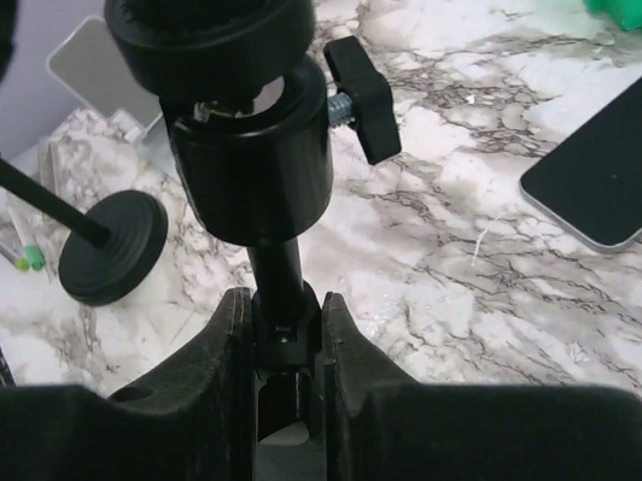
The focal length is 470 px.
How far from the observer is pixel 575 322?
245mm

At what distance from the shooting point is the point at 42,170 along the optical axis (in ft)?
1.74

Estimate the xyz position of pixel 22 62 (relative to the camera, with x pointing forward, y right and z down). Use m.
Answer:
(0.581, -0.376, -0.225)

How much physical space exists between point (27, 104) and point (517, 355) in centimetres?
64.8

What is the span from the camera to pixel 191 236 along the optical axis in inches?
15.41

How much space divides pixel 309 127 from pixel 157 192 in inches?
15.24

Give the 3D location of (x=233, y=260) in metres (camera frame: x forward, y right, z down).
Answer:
(0.360, -0.067, 0.016)

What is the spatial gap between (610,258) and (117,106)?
38.8 centimetres

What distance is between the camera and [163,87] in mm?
73

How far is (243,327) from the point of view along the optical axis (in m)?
0.11

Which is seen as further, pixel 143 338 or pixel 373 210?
pixel 143 338

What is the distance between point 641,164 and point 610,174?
16 mm

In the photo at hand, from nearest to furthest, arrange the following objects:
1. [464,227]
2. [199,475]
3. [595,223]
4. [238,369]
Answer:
[199,475], [238,369], [595,223], [464,227]

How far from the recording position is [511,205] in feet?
0.96

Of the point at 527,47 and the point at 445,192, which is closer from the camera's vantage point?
the point at 445,192

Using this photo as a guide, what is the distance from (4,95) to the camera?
58.3 cm

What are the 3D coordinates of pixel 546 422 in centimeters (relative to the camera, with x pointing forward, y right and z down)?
(3.2, 1.5, 1.2)

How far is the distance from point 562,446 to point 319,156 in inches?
2.73

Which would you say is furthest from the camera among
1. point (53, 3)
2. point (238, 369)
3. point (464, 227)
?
point (53, 3)

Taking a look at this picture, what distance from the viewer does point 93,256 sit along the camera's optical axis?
40.5 cm

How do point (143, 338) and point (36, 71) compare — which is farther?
point (36, 71)

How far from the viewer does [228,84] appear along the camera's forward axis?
2.84 inches
